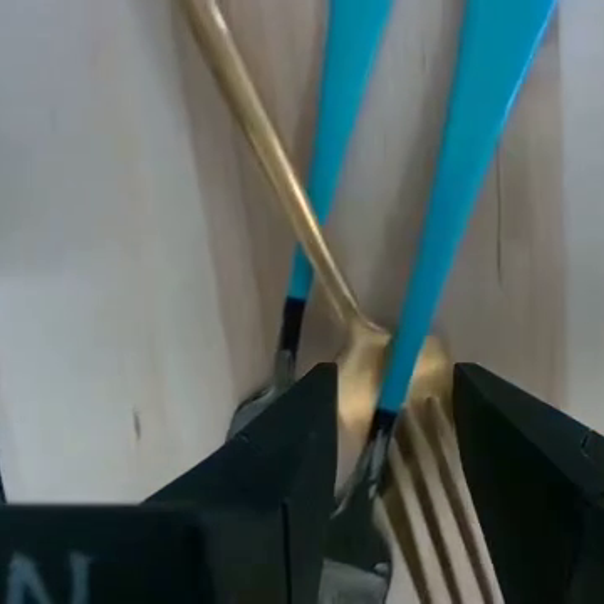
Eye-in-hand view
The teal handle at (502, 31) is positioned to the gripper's right.
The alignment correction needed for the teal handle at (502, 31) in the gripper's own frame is 0.016 m to the right and 0.067 m up.
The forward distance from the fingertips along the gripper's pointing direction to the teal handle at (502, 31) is 0.013 m.
